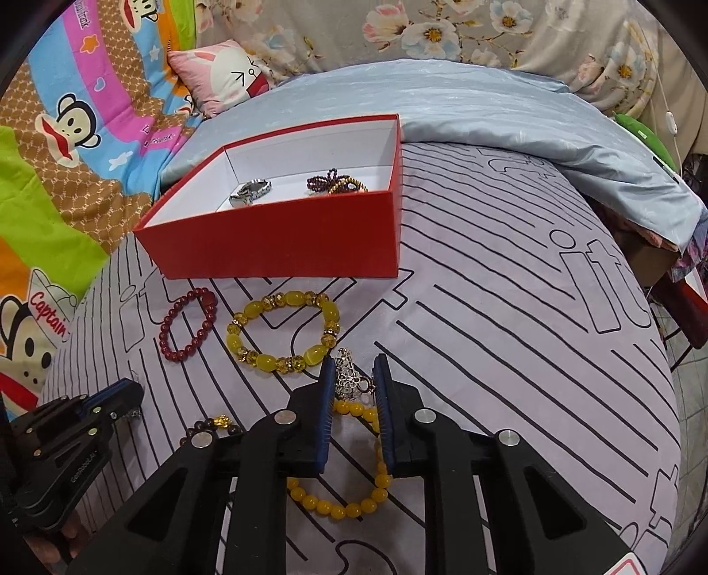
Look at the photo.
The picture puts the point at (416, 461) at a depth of 6.2 centimetres.
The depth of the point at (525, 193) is 22.8 centimetres.
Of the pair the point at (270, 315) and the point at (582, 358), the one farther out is the point at (270, 315).
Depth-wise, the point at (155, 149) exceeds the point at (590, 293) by 28.5 centimetres.
